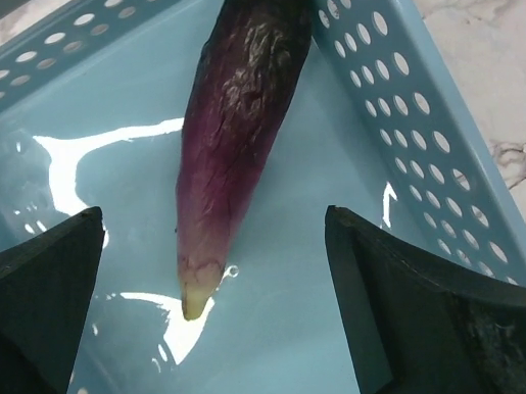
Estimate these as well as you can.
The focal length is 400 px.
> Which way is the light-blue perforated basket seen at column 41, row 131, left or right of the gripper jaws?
Left, that's it.
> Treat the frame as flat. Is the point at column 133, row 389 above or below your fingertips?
The point at column 133, row 389 appears below the fingertips in the frame.
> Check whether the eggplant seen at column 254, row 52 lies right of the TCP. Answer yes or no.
Yes.
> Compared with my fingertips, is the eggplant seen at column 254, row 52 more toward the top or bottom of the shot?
The eggplant seen at column 254, row 52 is nearer the top of the shot than the fingertips.
